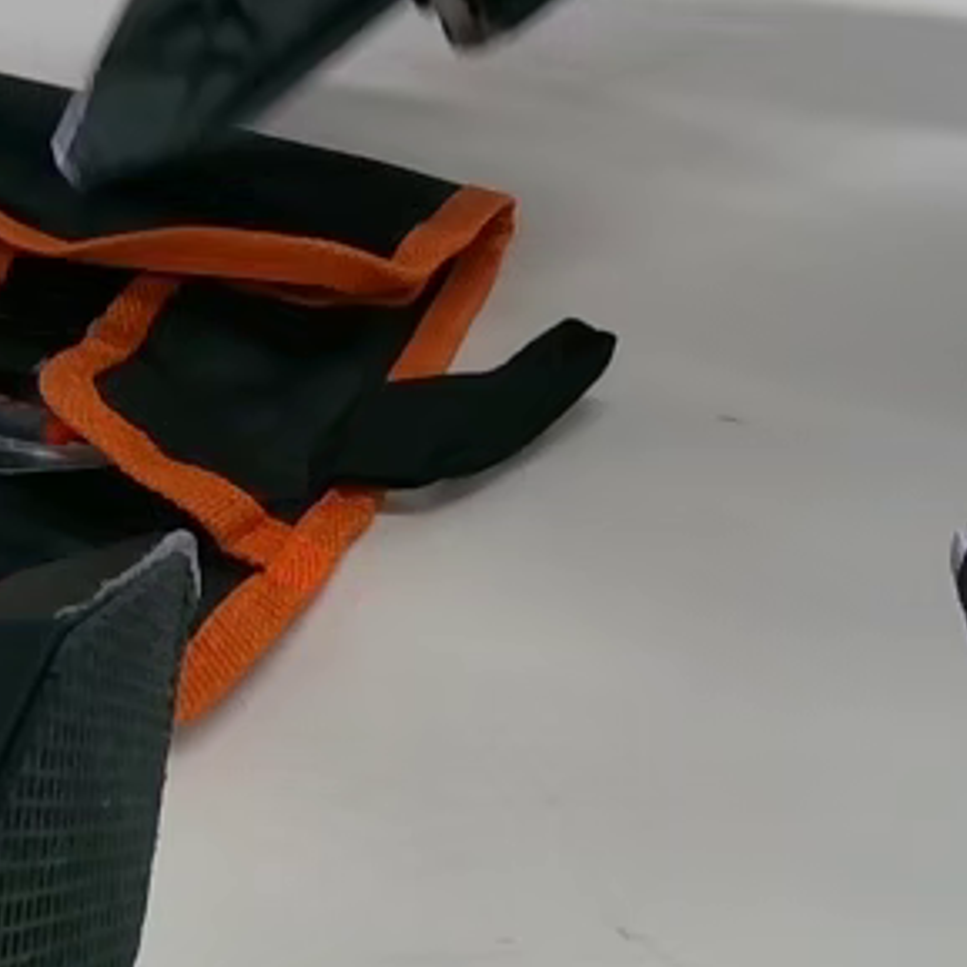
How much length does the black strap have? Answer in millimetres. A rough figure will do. 53 millimeters
